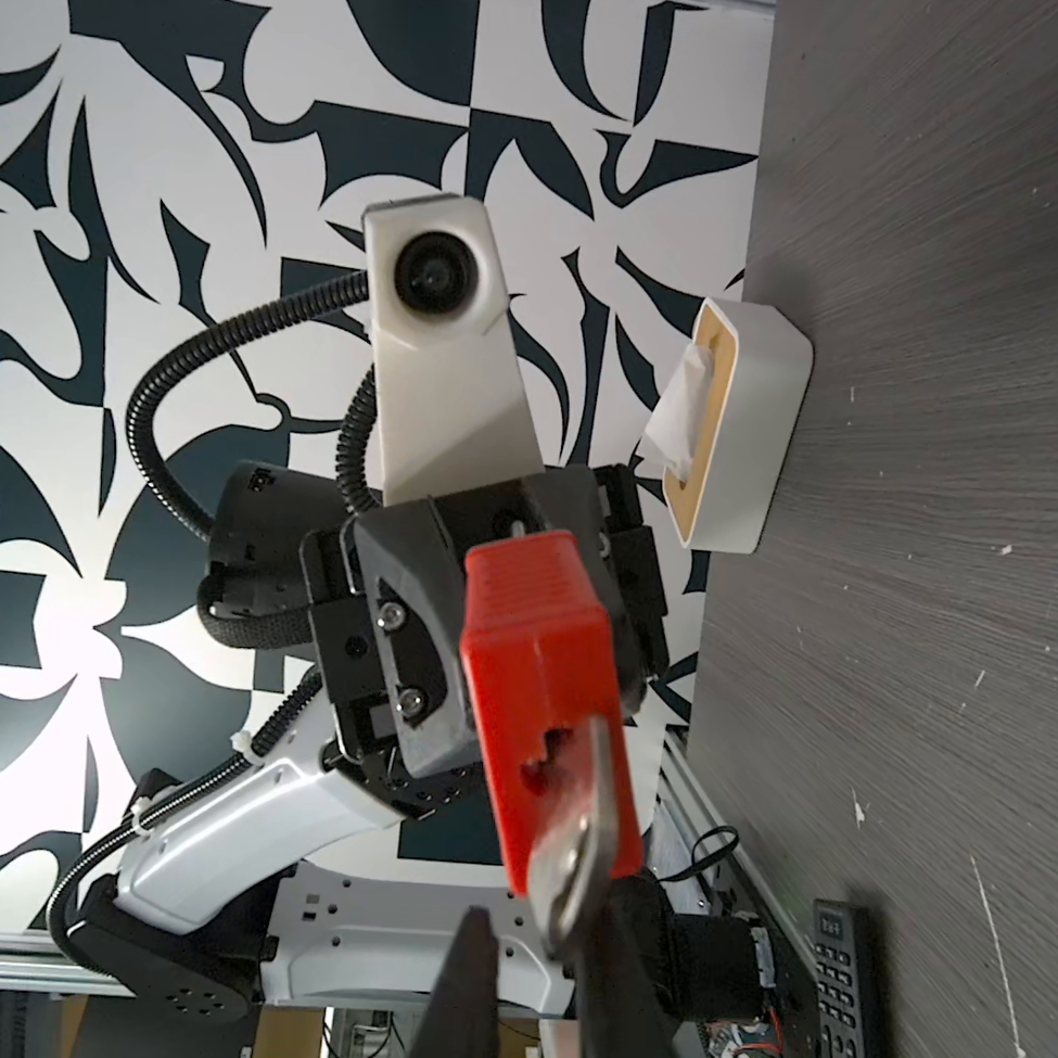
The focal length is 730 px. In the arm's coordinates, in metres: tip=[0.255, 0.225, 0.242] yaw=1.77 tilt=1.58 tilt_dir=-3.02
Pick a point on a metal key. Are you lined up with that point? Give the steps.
Metal key: pixel (583, 825)
Going straight down, the gripper lands: right of the picture
Gap right in the picture ≈ 0.015 m, ignoring height (the point only appears left of the landing spot because of the viewpoint)
Gap up in the picture ≈ 0.004 m
Picture right, in the arm's axes = (cos(yaw), sin(yaw)) = (cos(1.77), sin(1.77)) = (-0.198, 0.980)
Picture up, in the arm's axes = (-sin(yaw), cos(yaw)) = (-0.980, -0.198)
Move = gap right × picture right + gap up × picture up = 0.015 × (-0.198, 0.980) + 0.004 × (-0.980, -0.198) = (-0.007, 0.014) m
Target = tip + move = (0.255, 0.225) + (-0.007, 0.014) = (0.248, 0.239) m
Length of the move = √((-0.007)² + 0.014²) = 0.016 m
Lined up (within 0.02 m)? 0.016 < 0.02, so yes
